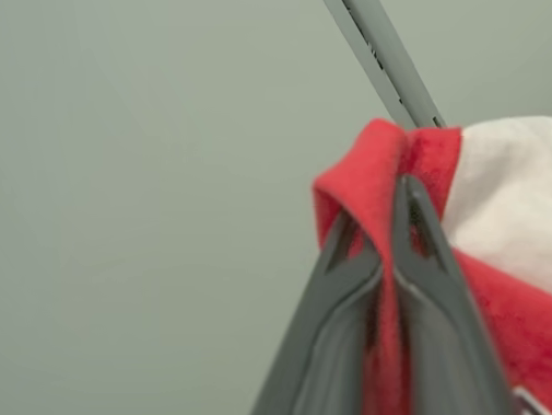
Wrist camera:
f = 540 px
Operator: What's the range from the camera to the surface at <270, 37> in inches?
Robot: 24.2 inches
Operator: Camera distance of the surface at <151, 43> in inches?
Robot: 21.4 inches
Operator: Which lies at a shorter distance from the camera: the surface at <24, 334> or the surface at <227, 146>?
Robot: the surface at <24, 334>
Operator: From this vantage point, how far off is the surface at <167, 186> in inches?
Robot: 21.8 inches
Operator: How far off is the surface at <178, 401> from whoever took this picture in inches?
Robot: 22.0 inches
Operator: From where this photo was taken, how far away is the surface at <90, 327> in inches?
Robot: 20.4 inches
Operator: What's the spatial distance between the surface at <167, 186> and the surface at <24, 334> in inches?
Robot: 6.9 inches
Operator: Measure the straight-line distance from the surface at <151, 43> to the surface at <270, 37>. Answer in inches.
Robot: 5.5 inches
